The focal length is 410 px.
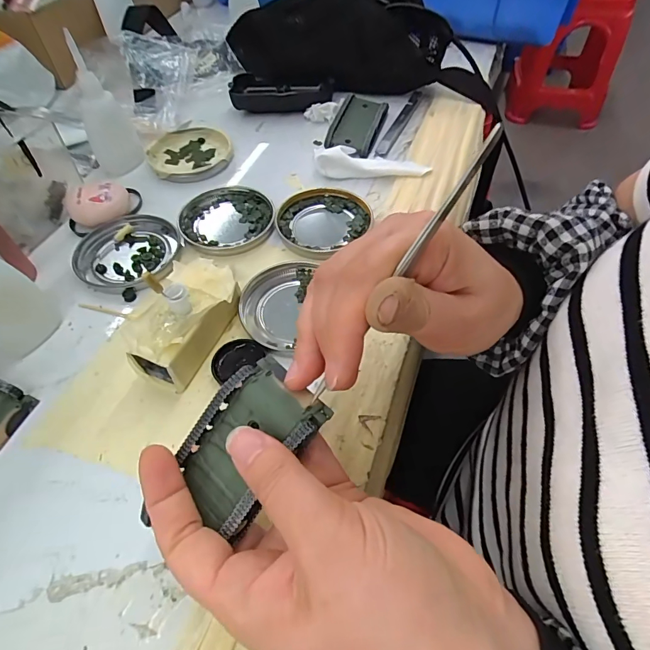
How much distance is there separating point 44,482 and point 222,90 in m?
0.445

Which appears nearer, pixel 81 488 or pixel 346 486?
pixel 346 486

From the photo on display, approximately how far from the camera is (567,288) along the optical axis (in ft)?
0.686

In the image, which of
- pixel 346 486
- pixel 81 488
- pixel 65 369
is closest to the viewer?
pixel 346 486

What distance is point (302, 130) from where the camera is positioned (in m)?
0.447

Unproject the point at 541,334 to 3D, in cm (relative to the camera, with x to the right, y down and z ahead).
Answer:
(11.6, 0.5, 22.2)

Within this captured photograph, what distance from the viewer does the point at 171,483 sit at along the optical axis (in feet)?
0.567

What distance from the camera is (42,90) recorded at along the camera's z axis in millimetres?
465

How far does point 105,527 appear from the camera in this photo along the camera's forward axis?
0.215m

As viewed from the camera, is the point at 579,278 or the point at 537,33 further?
the point at 537,33

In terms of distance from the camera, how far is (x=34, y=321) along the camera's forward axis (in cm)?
27.8

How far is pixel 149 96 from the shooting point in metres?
0.471

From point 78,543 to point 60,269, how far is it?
0.206 m

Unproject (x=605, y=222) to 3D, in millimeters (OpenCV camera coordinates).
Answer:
(193, -71, 285)

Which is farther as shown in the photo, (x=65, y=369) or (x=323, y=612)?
(x=65, y=369)

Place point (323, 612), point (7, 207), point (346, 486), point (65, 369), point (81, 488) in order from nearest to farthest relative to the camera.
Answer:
point (323, 612)
point (346, 486)
point (81, 488)
point (65, 369)
point (7, 207)

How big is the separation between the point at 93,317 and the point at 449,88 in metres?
0.437

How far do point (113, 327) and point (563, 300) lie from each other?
11.06 inches

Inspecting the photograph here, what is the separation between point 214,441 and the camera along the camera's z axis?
18.5 cm

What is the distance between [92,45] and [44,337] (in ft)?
1.404

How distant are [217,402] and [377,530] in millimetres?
87

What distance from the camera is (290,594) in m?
0.132

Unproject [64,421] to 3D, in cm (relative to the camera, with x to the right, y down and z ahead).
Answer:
(-15.7, 5.8, 24.9)
